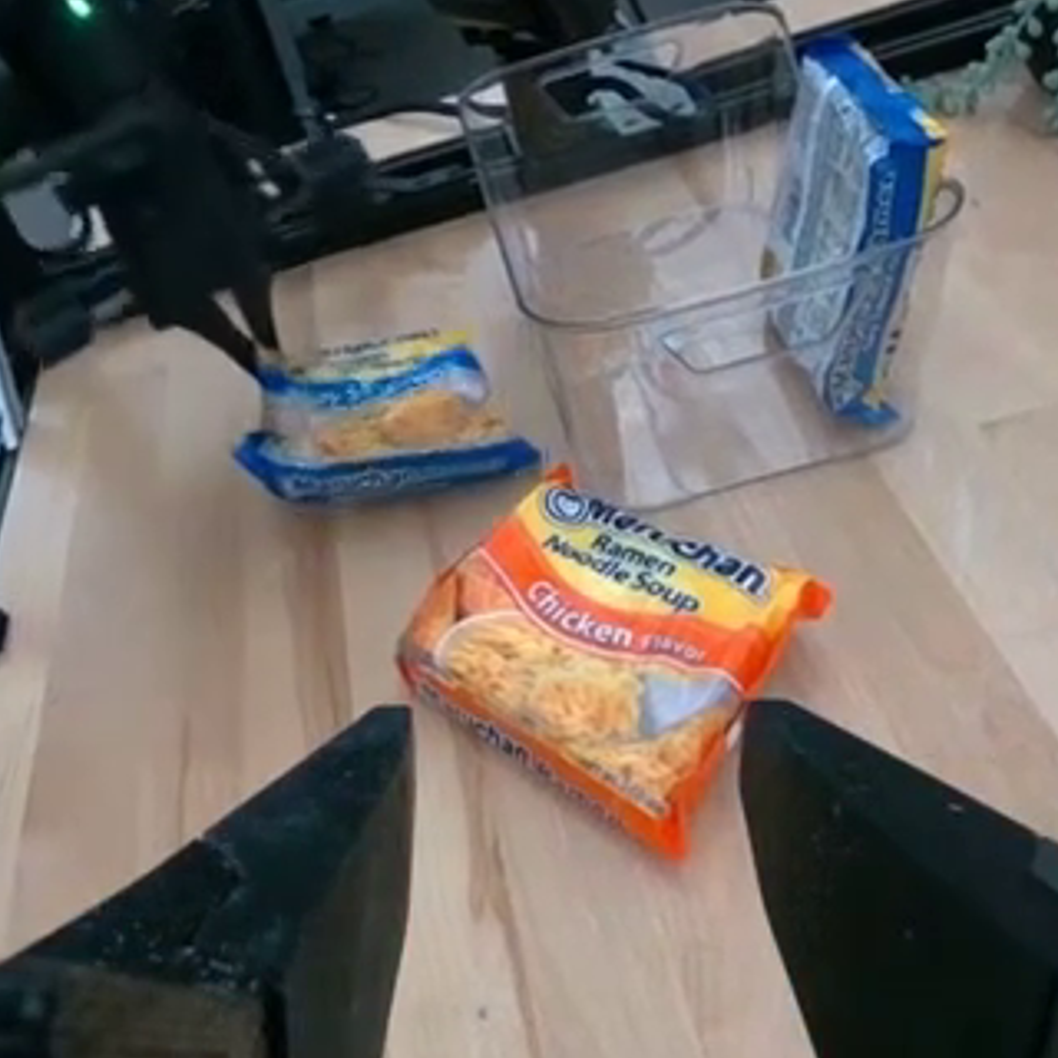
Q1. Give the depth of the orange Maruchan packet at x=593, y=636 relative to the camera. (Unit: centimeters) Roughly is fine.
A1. 38

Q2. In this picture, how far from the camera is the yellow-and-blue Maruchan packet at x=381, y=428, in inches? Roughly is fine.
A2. 19

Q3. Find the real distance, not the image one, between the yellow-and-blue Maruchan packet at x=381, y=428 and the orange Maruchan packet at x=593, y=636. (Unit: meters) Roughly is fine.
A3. 0.16

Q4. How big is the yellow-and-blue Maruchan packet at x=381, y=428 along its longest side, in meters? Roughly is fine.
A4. 0.12

